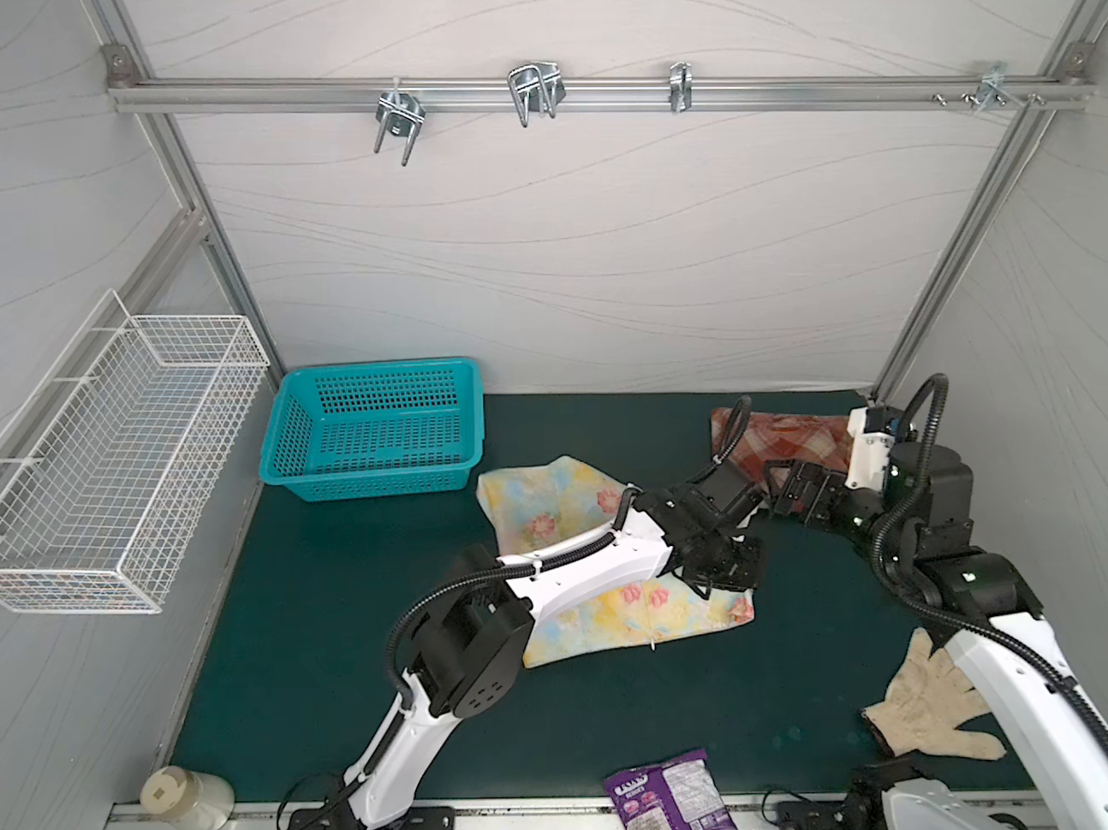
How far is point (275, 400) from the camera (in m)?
1.089
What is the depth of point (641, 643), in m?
0.907
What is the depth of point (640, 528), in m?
0.625
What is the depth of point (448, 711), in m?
0.535
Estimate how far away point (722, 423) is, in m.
1.164
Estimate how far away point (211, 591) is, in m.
1.014
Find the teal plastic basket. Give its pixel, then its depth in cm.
(408, 429), 118.1 cm
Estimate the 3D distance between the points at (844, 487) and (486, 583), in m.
0.391
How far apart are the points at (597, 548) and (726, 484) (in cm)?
19.8
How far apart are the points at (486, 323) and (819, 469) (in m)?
0.685
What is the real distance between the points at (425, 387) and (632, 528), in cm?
68.2
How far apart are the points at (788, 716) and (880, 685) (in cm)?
14.8
